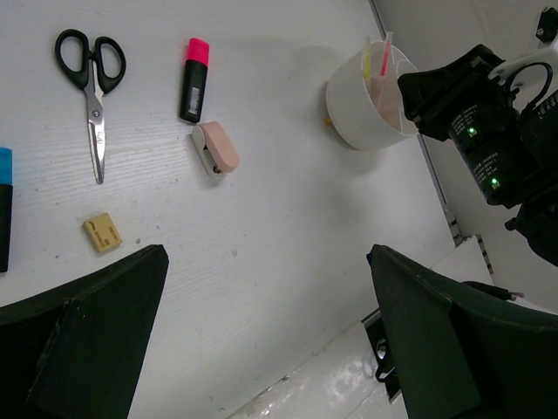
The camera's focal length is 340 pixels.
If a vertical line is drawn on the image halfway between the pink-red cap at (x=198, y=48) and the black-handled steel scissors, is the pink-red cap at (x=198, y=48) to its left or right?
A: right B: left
A: right
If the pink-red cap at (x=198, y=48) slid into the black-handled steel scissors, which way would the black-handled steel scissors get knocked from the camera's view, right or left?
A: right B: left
B: left
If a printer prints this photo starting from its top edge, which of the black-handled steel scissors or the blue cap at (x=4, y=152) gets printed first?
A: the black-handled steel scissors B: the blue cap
A: the black-handled steel scissors
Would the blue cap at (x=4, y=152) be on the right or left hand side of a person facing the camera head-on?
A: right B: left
A: right
